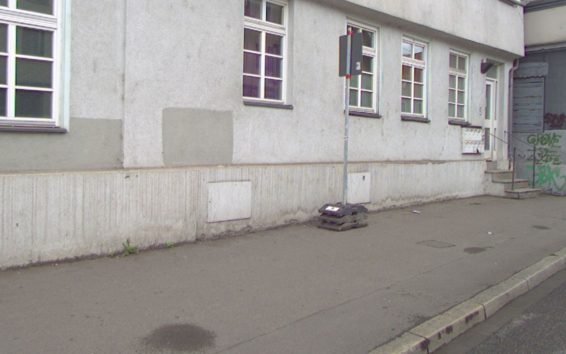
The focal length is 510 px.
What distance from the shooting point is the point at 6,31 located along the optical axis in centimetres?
478

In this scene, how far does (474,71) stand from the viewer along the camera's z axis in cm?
1305

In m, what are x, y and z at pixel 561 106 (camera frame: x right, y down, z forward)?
(7.27, -1.85, 14.68)

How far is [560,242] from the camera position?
303 inches

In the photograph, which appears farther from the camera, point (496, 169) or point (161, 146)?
point (496, 169)

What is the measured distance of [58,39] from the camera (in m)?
5.22

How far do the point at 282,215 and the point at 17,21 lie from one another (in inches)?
180

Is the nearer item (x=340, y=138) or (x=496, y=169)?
(x=340, y=138)

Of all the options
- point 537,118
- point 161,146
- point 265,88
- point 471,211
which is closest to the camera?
point 161,146

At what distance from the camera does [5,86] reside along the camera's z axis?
484 centimetres

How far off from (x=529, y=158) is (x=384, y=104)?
7208 mm

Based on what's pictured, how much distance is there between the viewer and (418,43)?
1143 cm

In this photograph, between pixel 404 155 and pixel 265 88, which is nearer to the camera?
pixel 265 88

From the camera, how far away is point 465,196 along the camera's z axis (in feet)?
41.3

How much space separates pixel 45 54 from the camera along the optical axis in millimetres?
5153

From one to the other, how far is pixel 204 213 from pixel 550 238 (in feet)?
16.3

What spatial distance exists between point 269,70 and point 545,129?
10004mm

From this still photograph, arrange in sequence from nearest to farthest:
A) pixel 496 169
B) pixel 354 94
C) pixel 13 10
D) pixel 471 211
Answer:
pixel 13 10 → pixel 354 94 → pixel 471 211 → pixel 496 169

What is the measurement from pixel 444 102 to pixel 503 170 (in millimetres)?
2913

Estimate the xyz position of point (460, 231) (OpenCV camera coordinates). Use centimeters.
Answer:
(264, 78, 826)

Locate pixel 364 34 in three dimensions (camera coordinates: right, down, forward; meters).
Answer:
(1.48, -2.57, 9.67)

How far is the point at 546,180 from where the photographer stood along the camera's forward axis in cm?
1505

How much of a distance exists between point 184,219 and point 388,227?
11.2 ft
